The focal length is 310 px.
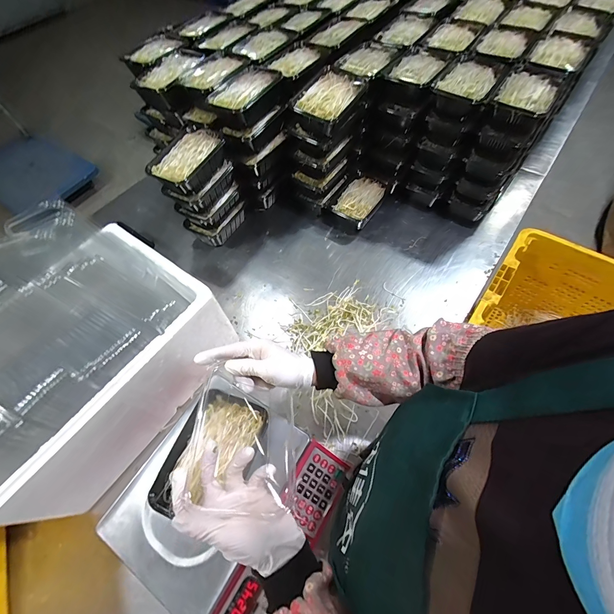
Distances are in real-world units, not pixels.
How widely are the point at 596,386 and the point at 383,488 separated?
214mm

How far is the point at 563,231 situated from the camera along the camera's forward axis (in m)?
2.222

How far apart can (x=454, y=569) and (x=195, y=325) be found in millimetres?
488

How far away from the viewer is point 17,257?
470 millimetres

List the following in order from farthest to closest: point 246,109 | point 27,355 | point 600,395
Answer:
point 246,109 → point 27,355 → point 600,395

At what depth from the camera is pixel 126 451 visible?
576 millimetres

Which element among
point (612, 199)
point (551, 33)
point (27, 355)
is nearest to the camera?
point (27, 355)

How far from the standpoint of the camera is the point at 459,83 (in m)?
0.692

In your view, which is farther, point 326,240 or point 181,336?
point 326,240

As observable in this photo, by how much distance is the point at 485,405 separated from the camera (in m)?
0.275

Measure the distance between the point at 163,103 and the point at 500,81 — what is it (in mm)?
812

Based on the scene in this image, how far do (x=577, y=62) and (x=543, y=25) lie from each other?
20.2 centimetres

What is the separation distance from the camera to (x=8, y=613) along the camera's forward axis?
51.0 cm

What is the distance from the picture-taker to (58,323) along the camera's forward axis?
1.644 ft

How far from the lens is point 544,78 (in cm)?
69.7

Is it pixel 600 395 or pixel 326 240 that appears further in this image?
pixel 326 240

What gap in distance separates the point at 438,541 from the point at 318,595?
5.16 inches

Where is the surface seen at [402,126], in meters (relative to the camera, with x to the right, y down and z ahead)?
(0.247, -0.466, 0.796)

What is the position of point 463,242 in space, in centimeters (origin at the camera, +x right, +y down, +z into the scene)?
(43.5, -18.0, 85.5)

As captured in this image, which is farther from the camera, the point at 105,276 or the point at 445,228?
the point at 445,228

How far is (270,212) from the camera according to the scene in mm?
962

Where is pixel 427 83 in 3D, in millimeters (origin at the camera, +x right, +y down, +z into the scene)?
(279, -515, 713)

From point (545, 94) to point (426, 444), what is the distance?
78.3cm
